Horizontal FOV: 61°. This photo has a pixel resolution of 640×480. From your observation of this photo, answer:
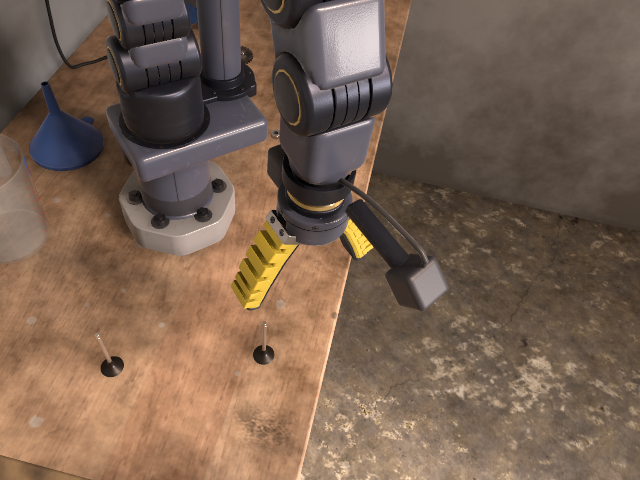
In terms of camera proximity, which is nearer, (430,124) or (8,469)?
(8,469)

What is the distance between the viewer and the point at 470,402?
1629 mm

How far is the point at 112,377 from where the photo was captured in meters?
0.673

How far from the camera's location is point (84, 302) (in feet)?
2.401

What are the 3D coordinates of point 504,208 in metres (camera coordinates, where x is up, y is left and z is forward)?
(0.123, -0.723, 2.133)

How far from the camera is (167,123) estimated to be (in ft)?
2.110

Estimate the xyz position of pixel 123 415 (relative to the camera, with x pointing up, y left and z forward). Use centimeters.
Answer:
(-20.8, 23.3, 64.6)

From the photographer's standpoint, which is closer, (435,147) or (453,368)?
(453,368)

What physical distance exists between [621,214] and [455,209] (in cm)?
62.8

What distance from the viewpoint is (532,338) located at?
1784mm

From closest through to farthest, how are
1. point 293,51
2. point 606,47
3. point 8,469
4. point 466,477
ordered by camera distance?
point 293,51 → point 8,469 → point 466,477 → point 606,47

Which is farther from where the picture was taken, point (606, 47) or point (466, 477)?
point (606, 47)

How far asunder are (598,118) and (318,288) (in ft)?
4.734

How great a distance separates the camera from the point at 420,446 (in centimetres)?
153.5

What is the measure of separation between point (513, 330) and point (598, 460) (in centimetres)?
43.8

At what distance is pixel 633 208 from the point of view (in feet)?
6.708

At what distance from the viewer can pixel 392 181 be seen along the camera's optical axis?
216.7cm

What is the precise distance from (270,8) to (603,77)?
173.0 cm

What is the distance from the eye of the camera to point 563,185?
2034mm

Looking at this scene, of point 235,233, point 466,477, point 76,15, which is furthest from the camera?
point 466,477

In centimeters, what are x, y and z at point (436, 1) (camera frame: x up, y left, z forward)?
(70.7, -34.5, 161.4)

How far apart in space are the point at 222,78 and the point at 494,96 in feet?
4.358

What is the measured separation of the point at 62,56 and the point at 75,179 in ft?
0.927
